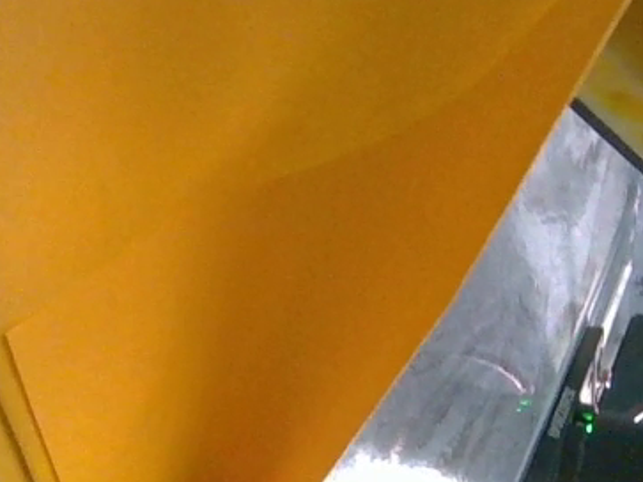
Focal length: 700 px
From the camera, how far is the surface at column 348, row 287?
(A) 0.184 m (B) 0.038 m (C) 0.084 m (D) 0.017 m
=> C
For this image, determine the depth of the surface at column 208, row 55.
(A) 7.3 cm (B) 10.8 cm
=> A
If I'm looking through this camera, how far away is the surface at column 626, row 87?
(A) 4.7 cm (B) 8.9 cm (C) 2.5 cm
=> B
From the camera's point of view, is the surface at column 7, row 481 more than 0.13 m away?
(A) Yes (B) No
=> B
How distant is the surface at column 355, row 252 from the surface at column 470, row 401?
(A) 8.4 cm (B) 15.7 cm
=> B
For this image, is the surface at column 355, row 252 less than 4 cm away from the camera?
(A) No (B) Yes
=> A
